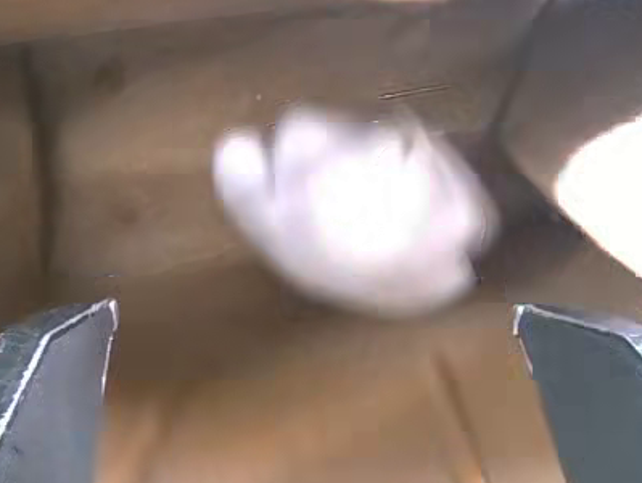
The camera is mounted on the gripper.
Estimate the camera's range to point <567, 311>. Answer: 3.9 inches
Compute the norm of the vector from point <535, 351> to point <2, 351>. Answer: 3.1 inches
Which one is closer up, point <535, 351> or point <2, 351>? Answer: Point <2, 351>
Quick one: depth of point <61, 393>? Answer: 2.9 inches
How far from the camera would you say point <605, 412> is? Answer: 3.3 inches
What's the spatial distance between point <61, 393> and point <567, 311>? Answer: 2.9 inches
